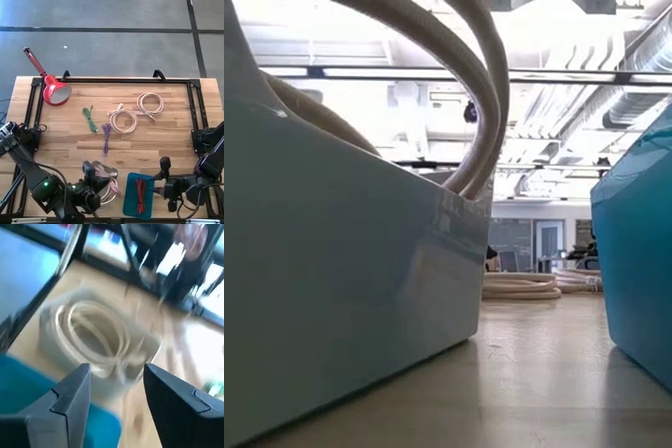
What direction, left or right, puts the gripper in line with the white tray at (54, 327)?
I'm going with left.
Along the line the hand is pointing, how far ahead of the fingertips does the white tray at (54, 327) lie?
The white tray at (54, 327): 20.0 cm.
